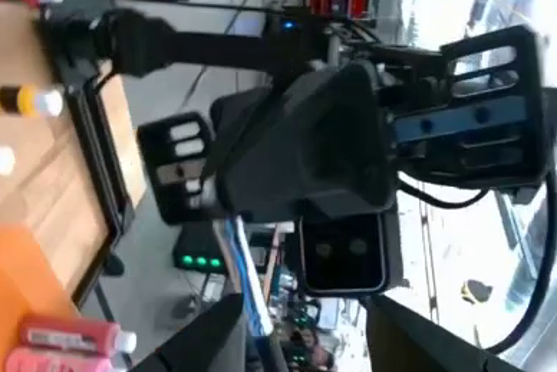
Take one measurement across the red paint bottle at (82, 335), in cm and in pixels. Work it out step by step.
Physical size ≈ 16.8 cm
Edges: (19, 327), (135, 343)
Apparent size = √((135 - 19)² + (343 - 327)²) = 117 px
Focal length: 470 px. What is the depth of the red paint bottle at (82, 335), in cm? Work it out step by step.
Depth = focal length · physical size / apparent size = 470 · 16.8 / 117 = 67.5 cm
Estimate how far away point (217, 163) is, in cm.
14.6
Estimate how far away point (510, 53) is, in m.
0.169
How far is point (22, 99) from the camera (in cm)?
52.4
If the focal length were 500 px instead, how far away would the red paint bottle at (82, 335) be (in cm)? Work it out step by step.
Depth = focal length · physical size / apparent size = 500 · 16.8 / 117 = 71.8 cm
